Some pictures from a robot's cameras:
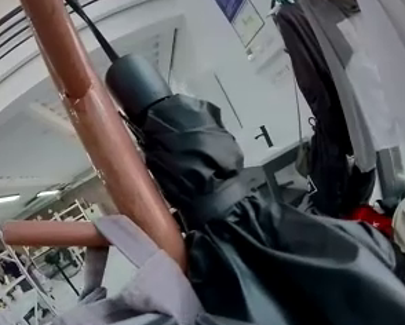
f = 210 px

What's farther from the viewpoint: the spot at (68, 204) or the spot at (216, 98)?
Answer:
spot at (68, 204)
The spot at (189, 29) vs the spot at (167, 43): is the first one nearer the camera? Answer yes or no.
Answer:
yes
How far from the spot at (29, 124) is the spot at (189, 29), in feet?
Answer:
7.9
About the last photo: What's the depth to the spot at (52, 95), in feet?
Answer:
7.7
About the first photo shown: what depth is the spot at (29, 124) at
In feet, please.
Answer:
8.1
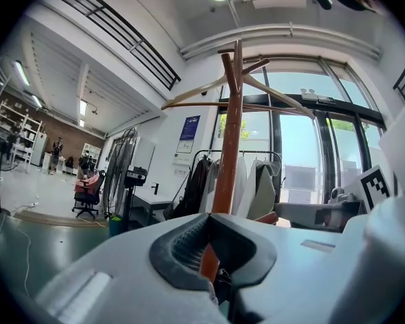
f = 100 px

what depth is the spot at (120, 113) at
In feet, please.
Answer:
8.4
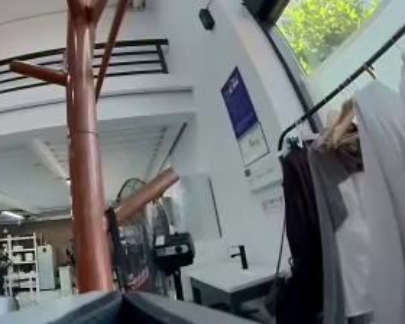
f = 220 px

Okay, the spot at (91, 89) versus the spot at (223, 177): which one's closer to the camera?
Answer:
spot at (91, 89)
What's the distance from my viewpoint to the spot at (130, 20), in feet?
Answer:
9.9
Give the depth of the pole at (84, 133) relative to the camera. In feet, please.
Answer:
0.6
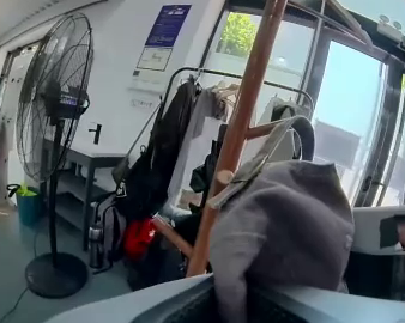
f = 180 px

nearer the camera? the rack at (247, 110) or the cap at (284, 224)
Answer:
cap
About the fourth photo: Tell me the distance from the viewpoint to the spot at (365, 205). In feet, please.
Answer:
3.9
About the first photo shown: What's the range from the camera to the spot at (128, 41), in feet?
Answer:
6.5
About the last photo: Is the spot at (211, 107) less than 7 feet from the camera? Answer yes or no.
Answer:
yes
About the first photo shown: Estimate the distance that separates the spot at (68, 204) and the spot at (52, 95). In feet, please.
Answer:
8.5
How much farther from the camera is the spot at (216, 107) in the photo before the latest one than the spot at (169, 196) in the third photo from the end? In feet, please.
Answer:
1.6
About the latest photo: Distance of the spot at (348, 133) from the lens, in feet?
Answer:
4.2
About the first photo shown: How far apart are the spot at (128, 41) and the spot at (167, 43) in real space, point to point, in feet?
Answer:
2.5
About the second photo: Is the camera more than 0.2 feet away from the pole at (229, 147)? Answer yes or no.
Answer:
yes
